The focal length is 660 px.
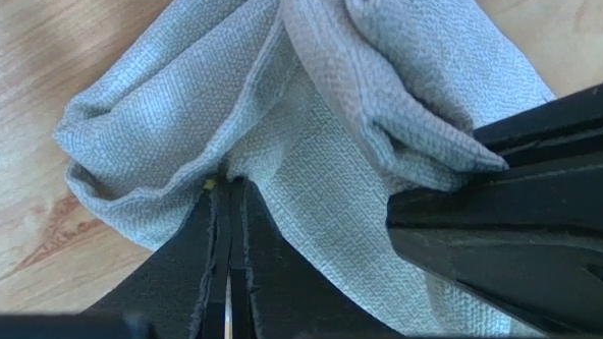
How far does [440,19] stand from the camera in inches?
5.31

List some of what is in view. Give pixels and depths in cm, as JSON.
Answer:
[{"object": "napkin", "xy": [217, 95], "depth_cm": 14.2}]

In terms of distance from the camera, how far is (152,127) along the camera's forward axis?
0.465ft

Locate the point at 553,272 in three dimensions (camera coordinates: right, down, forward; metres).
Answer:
(0.029, 0.012, 0.082)

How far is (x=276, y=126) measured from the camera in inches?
5.65

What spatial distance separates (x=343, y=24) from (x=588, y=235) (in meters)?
0.042

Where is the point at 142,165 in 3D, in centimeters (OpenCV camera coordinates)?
(-3.5, -0.1, 14.4)

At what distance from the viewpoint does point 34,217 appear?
14.7 cm

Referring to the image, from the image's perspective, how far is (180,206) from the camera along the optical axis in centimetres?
14.9

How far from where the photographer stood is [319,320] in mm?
78

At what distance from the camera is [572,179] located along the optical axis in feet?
0.251

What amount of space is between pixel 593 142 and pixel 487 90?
0.064m

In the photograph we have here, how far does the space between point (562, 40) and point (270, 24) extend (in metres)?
0.087

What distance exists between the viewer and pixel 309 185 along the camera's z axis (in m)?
0.151

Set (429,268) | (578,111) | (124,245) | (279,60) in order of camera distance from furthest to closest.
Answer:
(124,245), (279,60), (429,268), (578,111)

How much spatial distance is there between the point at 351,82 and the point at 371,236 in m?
0.074

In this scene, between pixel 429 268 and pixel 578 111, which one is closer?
pixel 578 111

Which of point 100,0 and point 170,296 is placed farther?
point 100,0
